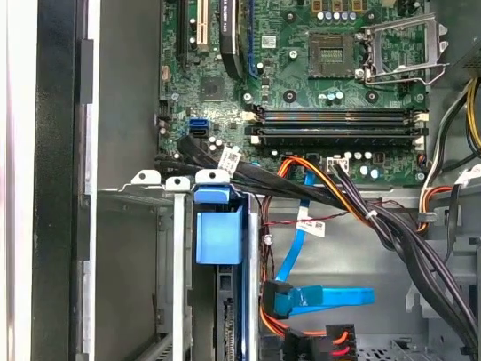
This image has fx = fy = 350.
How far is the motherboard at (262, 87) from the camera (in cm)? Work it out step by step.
Actual size ≈ 24.3 cm
Edges: (161, 83), (426, 94)
Size in pixels = √((426 − 161)² + (94 − 83)²) = 265 px
Depth = focal length × actual size ÷ size in pixels = 350 × 24.3 ÷ 265 = 32.1 cm
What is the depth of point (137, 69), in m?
0.267
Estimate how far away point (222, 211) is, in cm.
18.4
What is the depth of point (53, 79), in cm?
16.5
